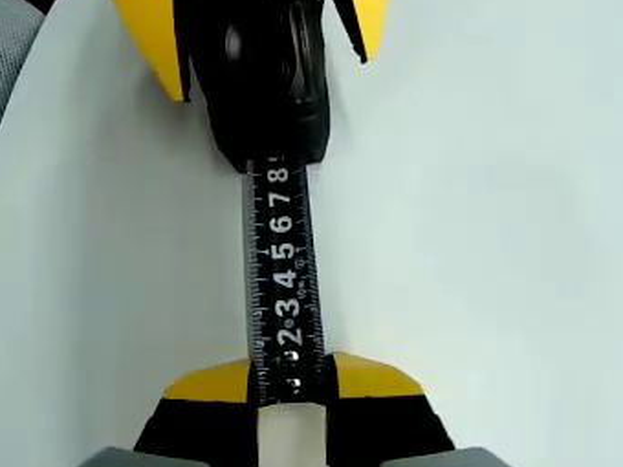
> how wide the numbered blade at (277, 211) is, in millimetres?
23 mm
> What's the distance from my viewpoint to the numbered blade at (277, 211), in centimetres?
13.7 cm
